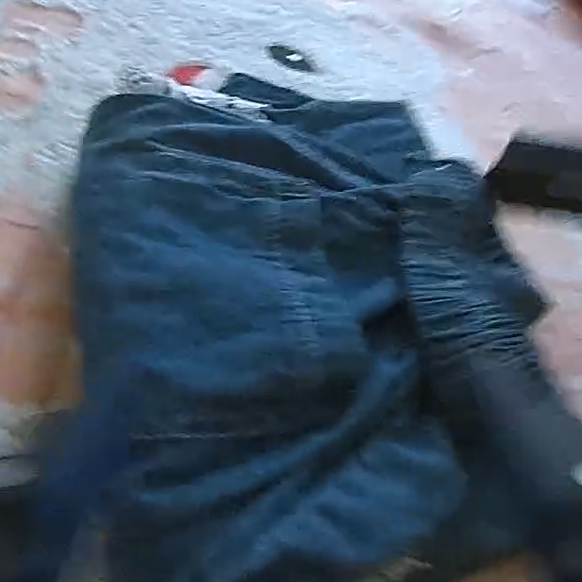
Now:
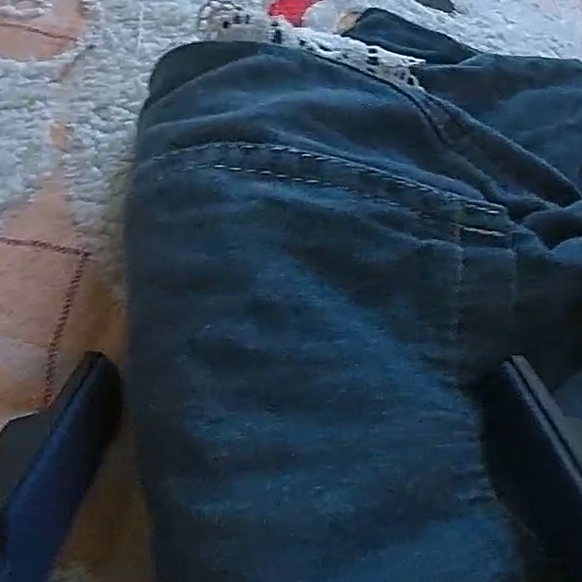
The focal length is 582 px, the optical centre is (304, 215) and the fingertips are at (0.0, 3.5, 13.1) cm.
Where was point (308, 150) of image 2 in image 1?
[180, 155]
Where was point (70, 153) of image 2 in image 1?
[31, 171]
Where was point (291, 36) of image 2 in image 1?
[176, 90]
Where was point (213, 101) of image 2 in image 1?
[123, 130]
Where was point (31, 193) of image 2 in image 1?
[7, 193]
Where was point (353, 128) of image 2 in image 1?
[211, 143]
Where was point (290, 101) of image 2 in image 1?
[171, 129]
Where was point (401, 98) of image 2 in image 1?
[250, 126]
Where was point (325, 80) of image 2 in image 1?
[197, 117]
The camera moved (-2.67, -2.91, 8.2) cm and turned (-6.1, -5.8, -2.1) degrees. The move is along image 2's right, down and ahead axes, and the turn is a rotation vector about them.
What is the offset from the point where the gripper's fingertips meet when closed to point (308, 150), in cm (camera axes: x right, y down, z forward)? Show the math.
Same point in image 1: (180, 155)
Lens distortion: too large to triangulate
Estimated depth ≈ 11.4 cm
Right of the camera = (x - centre x) × depth / focal length = (308 - 304) × 11.4 / 582 = 0.1 cm
Down from the camera = (y - centre y) × depth / focal length = (150 - 215) × 11.4 / 582 = -1.3 cm
From the fingertips = (right, down, depth) - fingertips = (0.1, -1.3, 11.4) - (0.0, 3.5, 13.1) = (0.1, -4.8, -1.7) cm
Between the fingers? no
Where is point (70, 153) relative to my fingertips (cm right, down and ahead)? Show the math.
Same point in image 1: (31, 171)
Lens distortion: noticeable, but triangulation still works here
With the camera's turn undone = (31, 171) rotated by (6.1, 5.8, 2.1) degrees = (99, 102)
Shift in y = 102 - 153 = -51 px
Pixels from centre = 102 - 215 = -113 px
Depth = (focal length × move down - pixels from centre × move ahead) / shift = (582 × (-2.91) - (-113) × 8.2) / (-51) = (-1693.62 - (-926.6)) / (-51) = -767.02 / (-51) = 15.0 cm
Right of the camera ≈ -6.4 cm
Down from the camera ≈ -1.7 cm
From the fingertips = (right, down, depth) - fingertips = (-6.4, -1.7, 15.0) - (0.0, 3.5, 13.1) = (-6.4, -5.2, 1.9) cm
Between the fingers? no
